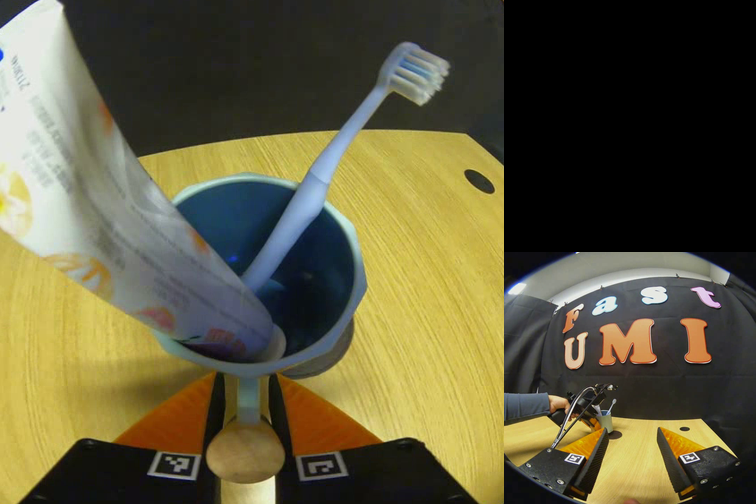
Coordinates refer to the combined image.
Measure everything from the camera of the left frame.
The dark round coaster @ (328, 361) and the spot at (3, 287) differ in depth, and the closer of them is the dark round coaster @ (328, 361).
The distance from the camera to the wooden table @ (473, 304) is 24.4 cm.
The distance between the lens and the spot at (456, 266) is 27.1 cm.
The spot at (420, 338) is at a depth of 22.7 cm.
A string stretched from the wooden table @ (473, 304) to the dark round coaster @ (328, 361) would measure 19.3 cm.
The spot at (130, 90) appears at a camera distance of 23.2 cm.
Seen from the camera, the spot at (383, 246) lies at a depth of 28.4 cm.
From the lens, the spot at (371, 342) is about 22.7 cm away.
